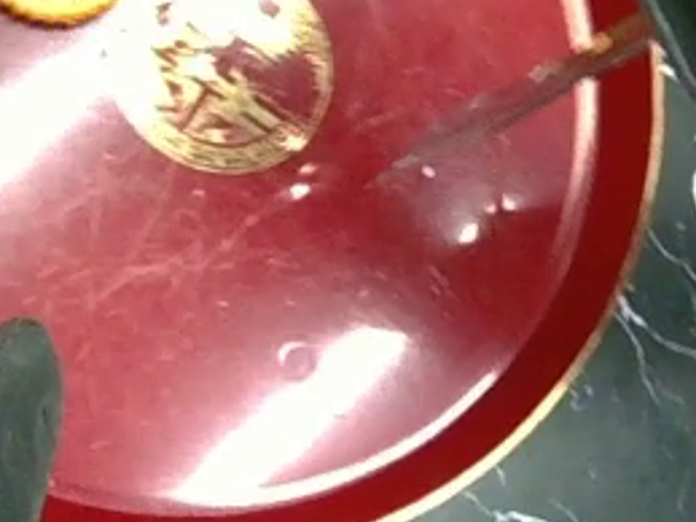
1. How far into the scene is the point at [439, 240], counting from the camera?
It's roughly 394 millimeters from the lens.
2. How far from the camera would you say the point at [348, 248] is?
The depth is 382 millimeters.
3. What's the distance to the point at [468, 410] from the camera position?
Approximately 392 millimeters.
